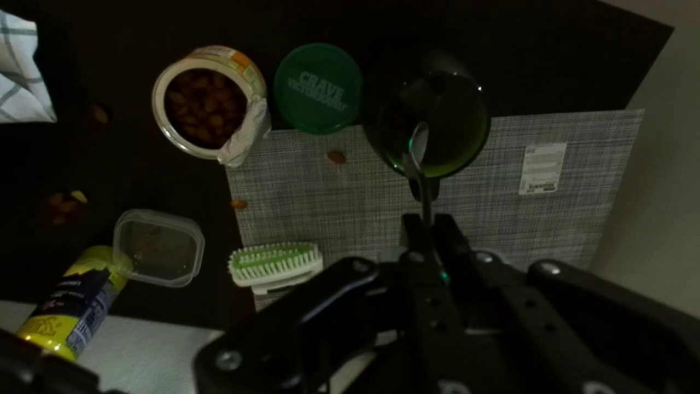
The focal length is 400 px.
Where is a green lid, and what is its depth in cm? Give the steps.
Pixel: (319, 75)
Opposite edges: (312, 133), (323, 43)
Size in pixels = sqrt((323 - 312)**2 + (133 - 43)**2) = 91 px
Actual size ~ 8.5 cm
Depth = focal length * actual size / size in pixels = 400 * 8.5 / 91 = 37.4 cm
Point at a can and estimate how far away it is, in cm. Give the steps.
Pixel: (59, 327)
Opposite edges: (56, 285), (103, 319)
Size in pixels = sqrt((103 - 56)**2 + (319 - 285)**2) = 58 px
Actual size ~ 5.6 cm
Depth = focal length * actual size / size in pixels = 400 * 5.6 / 58 = 38.6 cm
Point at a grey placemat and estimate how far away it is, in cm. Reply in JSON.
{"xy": [331, 204], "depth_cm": 45.0}
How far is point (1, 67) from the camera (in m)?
0.33
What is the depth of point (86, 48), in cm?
35.8
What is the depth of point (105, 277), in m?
0.42
